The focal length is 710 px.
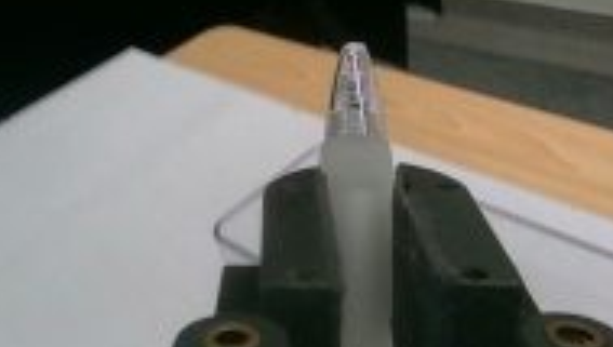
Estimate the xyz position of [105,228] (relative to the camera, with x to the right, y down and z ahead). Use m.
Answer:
(-0.120, 0.033, 0.418)

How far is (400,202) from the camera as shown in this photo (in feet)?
0.301

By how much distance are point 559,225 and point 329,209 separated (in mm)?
296

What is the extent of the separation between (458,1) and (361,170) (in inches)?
74.77

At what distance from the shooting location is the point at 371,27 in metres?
1.454

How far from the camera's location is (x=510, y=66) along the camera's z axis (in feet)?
5.578

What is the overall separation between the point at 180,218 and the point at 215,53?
24.1 cm

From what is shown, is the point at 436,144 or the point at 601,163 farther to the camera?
the point at 436,144

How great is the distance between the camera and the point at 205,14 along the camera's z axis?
4.383 feet

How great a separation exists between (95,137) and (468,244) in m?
0.454

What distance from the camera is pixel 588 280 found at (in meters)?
0.213

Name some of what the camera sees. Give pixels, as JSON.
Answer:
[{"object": "clear pen", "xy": [358, 270]}]

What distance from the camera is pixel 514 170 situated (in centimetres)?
42.9

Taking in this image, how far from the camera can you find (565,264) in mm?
216

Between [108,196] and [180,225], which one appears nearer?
[180,225]

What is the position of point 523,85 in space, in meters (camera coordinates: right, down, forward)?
(0.497, -0.200, 1.626)

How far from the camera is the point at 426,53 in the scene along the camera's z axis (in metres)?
1.814
